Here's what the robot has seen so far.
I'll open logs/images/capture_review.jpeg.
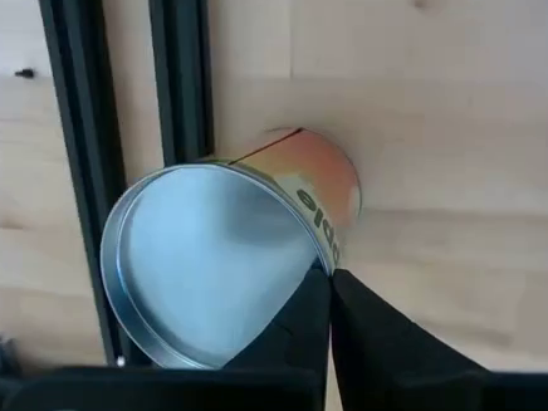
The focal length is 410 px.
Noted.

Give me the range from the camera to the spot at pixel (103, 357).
11.2 inches

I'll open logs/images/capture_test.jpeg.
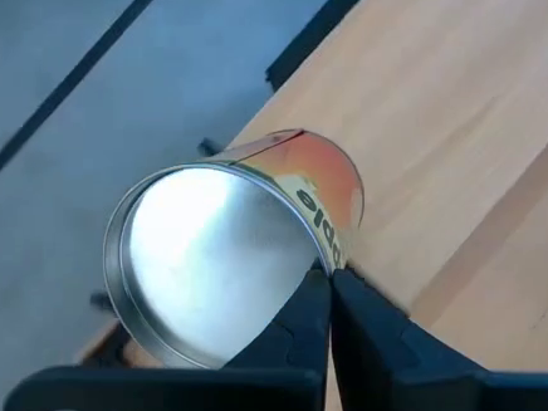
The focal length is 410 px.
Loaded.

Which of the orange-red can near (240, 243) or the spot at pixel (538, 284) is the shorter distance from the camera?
the orange-red can near (240, 243)

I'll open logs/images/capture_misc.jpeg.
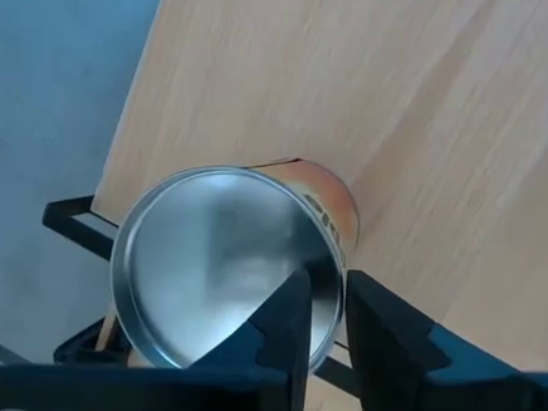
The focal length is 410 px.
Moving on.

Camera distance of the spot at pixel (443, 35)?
6.9 inches

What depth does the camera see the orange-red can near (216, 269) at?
4.8 inches

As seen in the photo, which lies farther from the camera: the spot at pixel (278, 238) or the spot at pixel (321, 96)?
the spot at pixel (321, 96)

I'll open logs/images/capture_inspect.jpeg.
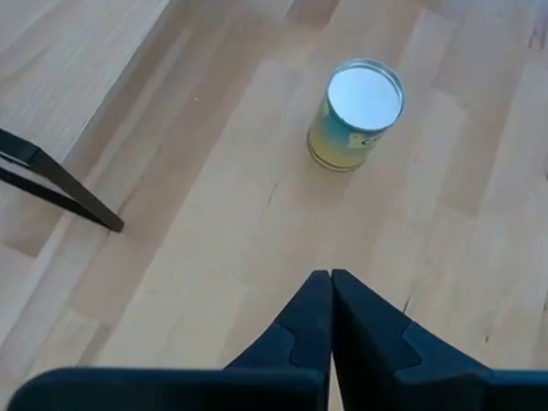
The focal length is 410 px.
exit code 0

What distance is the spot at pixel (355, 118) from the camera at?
13.3 inches

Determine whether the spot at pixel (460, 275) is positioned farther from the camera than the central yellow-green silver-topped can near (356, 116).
yes

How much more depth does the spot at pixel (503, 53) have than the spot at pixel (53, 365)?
5.5 inches

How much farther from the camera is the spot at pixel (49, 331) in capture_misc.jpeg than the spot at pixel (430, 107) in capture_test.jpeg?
48.7 inches

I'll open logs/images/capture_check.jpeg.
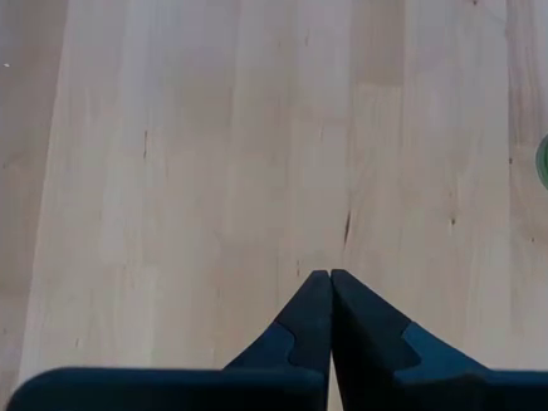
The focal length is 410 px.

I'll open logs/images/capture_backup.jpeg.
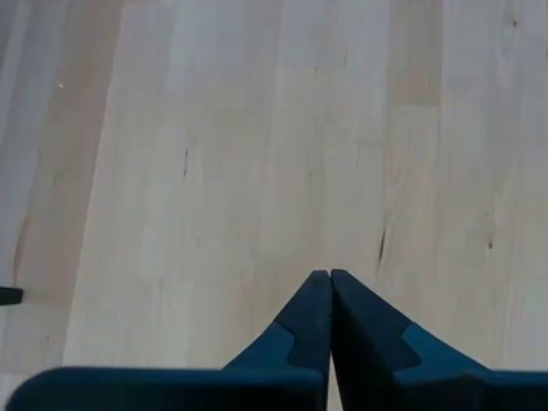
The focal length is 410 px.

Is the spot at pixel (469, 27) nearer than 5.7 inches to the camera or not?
no

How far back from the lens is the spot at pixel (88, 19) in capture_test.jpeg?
71.5 inches

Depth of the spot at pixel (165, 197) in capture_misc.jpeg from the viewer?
4.8 inches

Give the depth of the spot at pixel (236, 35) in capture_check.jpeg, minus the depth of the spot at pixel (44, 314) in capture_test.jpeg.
-46.6 inches

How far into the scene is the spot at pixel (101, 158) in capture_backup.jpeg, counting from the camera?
13.4 inches

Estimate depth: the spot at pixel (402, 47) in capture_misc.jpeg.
7.1 inches

